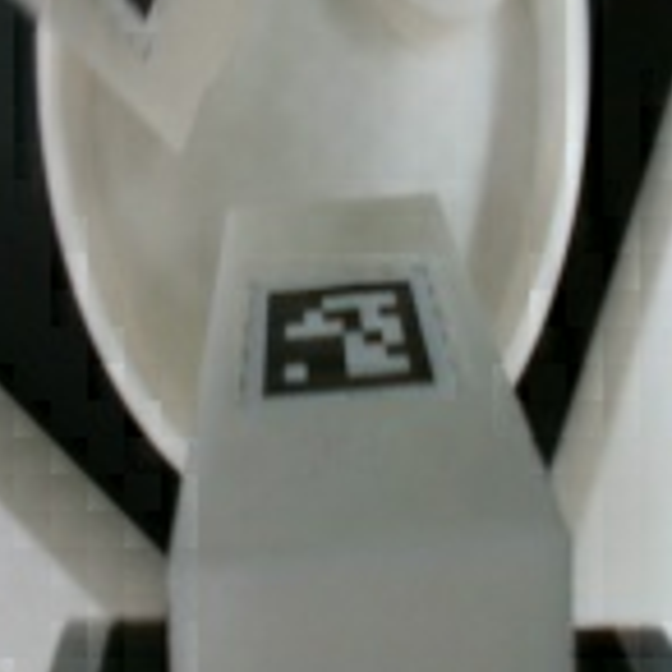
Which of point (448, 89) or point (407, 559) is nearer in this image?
point (407, 559)

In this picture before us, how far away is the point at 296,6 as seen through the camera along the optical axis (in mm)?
161

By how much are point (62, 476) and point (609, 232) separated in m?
0.129

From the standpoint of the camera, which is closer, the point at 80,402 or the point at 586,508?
the point at 586,508

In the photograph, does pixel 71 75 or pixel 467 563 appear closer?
pixel 467 563

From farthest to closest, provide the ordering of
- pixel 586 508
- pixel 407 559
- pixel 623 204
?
pixel 623 204 → pixel 586 508 → pixel 407 559

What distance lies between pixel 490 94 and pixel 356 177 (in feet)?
0.099

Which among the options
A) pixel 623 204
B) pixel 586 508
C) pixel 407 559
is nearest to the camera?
pixel 407 559

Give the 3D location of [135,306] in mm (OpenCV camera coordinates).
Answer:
(-45, -4, 161)

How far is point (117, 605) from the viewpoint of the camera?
154 mm

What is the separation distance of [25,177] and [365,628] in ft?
0.473

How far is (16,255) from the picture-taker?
0.180m

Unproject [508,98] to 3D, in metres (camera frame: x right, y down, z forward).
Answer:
(0.037, -0.029, 0.156)

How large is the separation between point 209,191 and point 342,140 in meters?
0.031

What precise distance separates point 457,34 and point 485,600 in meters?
0.103

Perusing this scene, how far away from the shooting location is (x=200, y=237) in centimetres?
16.5

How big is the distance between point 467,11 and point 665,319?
1.95 inches

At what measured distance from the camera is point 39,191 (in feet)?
0.586

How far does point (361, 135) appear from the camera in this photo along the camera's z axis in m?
0.160

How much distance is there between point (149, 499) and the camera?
179 millimetres

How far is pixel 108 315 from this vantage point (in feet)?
0.493

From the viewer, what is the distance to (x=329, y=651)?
0.212ft

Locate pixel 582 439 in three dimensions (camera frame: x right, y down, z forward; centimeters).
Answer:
(4.8, 1.1, 14.4)
